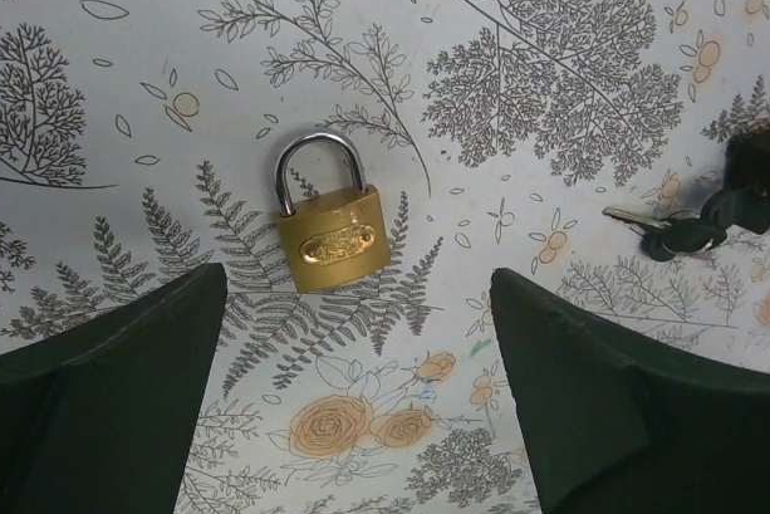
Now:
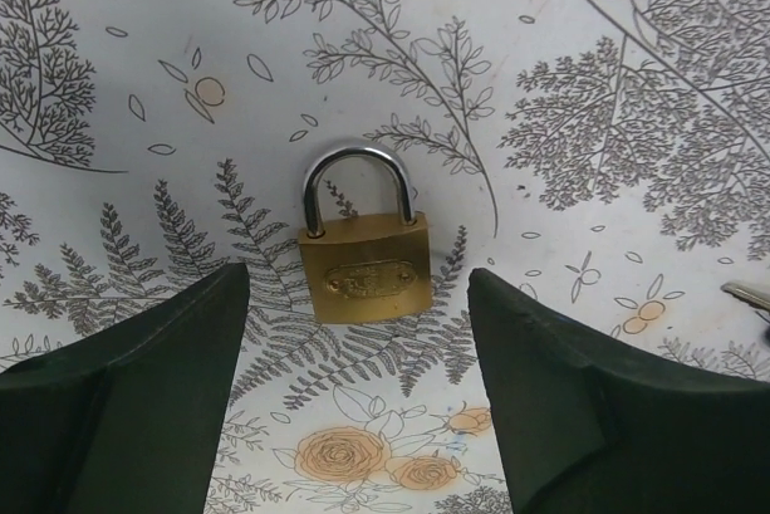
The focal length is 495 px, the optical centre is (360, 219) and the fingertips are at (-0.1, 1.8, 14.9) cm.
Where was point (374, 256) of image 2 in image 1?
[340, 224]
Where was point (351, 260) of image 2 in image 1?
[321, 230]
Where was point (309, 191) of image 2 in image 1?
[279, 178]
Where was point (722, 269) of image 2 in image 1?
[600, 197]
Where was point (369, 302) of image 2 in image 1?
[341, 265]
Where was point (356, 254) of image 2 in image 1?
[324, 225]
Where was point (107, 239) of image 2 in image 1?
[100, 251]
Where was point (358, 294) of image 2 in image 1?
[331, 259]
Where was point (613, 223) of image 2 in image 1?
[515, 171]
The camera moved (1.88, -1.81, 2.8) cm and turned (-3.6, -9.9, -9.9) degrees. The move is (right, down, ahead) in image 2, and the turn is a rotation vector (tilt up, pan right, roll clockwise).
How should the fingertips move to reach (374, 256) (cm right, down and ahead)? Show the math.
Match in image 1: (340, 224)
Lens distortion: small
Corrected for the turn = (340, 224) rotated by (3.6, 9.9, 9.9) degrees = (428, 197)
Parallax in y = 197 − 256 = -59 px
Pixels from centre = 197 − 219 = -22 px
Depth = (focal length × move down − pixels from centre × move ahead) ÷ parallax = (495 × (-1.81) − (-22) × 2.8) ÷ (-59) = (-895.95 − (-61.6)) ÷ (-59) = -834.35 ÷ (-59) = 14.1 cm
Right of the camera = (x − centre x) × depth ÷ focal length = (374 − 360) × 14.1 ÷ 495 = 0.4 cm
Down from the camera = (y − centre y) × depth ÷ focal length = (256 − 219) × 14.1 ÷ 495 = 1.1 cm
From the fingertips = (right, down, depth) − fingertips = (0.4, 1.1, 14.1) − (-0.1, 1.8, 14.9) = (0.5, -0.7, -0.8) cm
If I closed now, would that point be between the fingertips? maybe
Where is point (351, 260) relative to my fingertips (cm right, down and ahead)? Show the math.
Match in image 1: (321, 230)
Lens distortion: small
Corrected for the turn = (321, 230) rotated by (3.6, 9.9, 9.9) degrees = (408, 199)
Parallax in y = 199 − 260 = -61 px
Pixels from centre = 199 − 219 = -20 px
Depth = (focal length × move down − pixels from centre × move ahead) ÷ parallax = (495 × (-1.81) − (-20) × 2.8) ÷ (-61) = (-895.95 − (-56)) ÷ (-61) = -839.95 ÷ (-61) = 13.8 cm
Right of the camera = (x − centre x) × depth ÷ focal length = (351 − 360) × 13.8 ÷ 495 = -0.3 cm
Down from the camera = (y − centre y) × depth ÷ focal length = (260 − 219) × 13.8 ÷ 495 = 1.1 cm
From the fingertips = (right, down, depth) − fingertips = (-0.3, 1.1, 13.8) − (-0.1, 1.8, 14.9) = (-0.2, -0.7, -1.1) cm
If I closed now, would that point be between the fingertips? maybe
